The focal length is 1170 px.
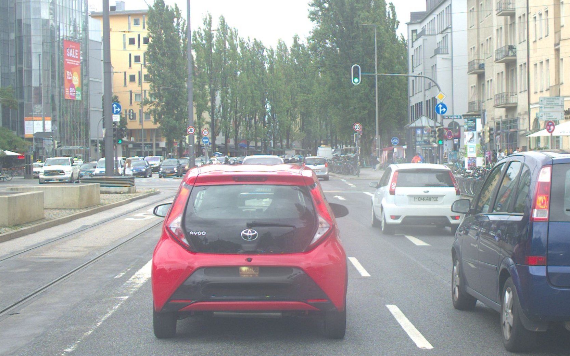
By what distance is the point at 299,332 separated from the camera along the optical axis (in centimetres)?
998

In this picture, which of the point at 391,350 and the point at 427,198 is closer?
the point at 391,350

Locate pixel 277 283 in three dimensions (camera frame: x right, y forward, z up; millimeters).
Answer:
(-59, 9044, -811)

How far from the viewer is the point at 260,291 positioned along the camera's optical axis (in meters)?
9.02

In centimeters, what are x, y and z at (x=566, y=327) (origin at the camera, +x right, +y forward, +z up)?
(201, 838, -106)

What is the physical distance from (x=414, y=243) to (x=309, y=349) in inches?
482

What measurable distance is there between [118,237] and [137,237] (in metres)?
0.46

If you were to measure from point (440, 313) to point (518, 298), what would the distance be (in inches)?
105

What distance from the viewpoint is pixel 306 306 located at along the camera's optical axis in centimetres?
909

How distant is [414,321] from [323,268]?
7.45 ft

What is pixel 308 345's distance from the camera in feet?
31.0

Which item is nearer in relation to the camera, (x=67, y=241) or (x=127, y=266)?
(x=127, y=266)

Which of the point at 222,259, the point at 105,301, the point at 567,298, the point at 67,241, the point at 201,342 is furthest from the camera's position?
the point at 67,241

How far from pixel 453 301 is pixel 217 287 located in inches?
174

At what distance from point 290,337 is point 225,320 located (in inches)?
33.6

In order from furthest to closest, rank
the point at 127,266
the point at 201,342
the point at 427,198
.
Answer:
the point at 427,198 → the point at 127,266 → the point at 201,342

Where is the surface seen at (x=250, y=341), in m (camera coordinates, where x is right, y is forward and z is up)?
(-0.28, 9.50, -1.32)

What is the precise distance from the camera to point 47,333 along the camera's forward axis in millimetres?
10034

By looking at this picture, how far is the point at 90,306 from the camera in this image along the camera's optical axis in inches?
469

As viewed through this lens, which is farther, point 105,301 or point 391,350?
point 105,301

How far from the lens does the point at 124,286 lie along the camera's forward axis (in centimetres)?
1379

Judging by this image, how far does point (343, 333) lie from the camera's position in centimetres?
917

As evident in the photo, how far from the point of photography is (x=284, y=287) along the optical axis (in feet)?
29.7
